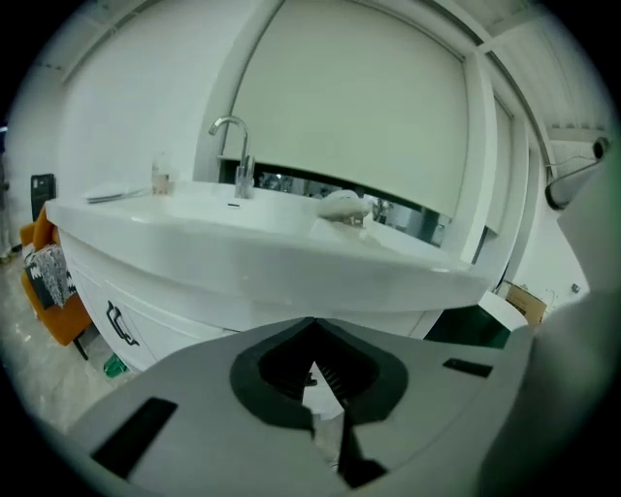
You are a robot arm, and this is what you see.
Prompt: For this image, determine the depth of pixel [429, 242].
Response: 1.189 metres

Prompt: Give an estimate of the distance between pixel [231, 280] and pixel [324, 120].
Response: 0.817 metres

Prompt: Point to a white sink cabinet, then give the depth in m.
Response: [243, 247], 0.089 metres

